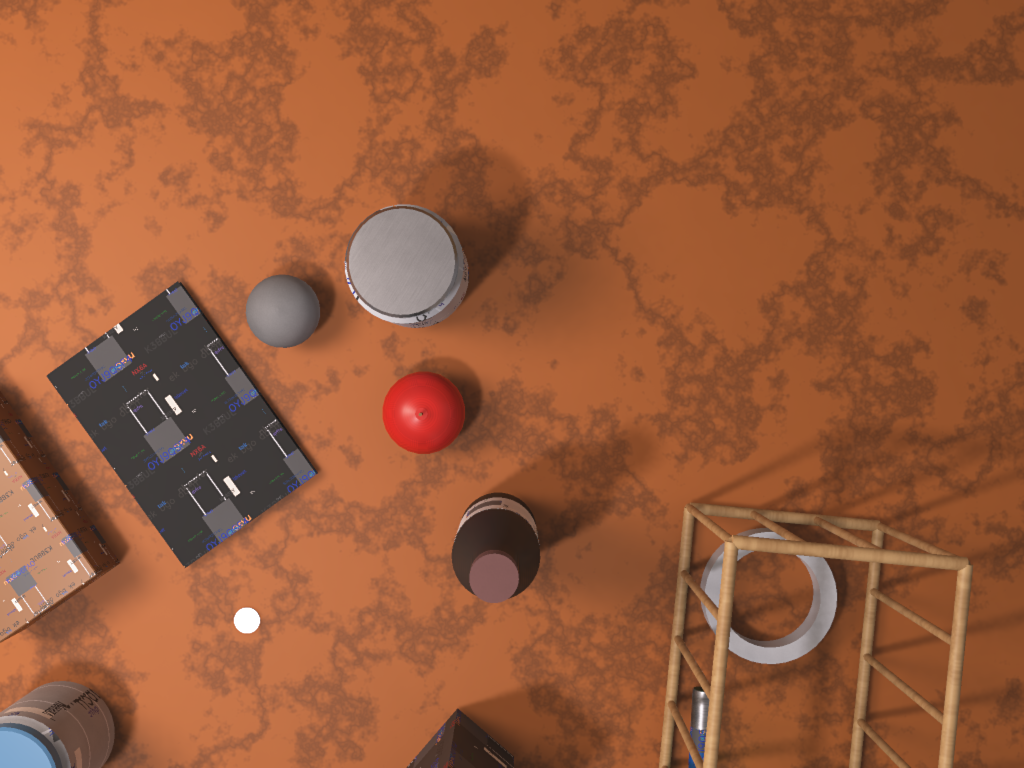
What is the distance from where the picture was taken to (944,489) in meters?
1.03

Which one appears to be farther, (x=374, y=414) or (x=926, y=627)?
(x=374, y=414)

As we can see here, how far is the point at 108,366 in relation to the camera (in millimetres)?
1021

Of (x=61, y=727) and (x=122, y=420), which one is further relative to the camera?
(x=122, y=420)

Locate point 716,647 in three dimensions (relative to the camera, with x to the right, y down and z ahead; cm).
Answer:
(12.8, 16.4, 82.8)

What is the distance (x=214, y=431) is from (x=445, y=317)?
0.653 feet

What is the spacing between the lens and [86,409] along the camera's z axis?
3.351 ft

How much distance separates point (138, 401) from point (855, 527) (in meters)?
0.56

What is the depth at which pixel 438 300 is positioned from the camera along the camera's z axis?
89.7 cm

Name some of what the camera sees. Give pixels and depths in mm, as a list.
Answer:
- book [182, 424]: 1022 mm
- coin [247, 620]: 1032 mm

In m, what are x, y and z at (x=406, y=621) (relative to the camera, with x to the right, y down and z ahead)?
(-0.082, 0.185, 1.034)

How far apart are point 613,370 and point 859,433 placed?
198 mm

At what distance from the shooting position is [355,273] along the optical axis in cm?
89.6

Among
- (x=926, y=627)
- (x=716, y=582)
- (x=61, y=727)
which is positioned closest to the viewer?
(x=926, y=627)

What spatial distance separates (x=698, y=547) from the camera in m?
1.03

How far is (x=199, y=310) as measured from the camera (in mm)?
1030

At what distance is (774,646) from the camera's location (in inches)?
39.89

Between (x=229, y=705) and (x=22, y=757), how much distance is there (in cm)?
17.1
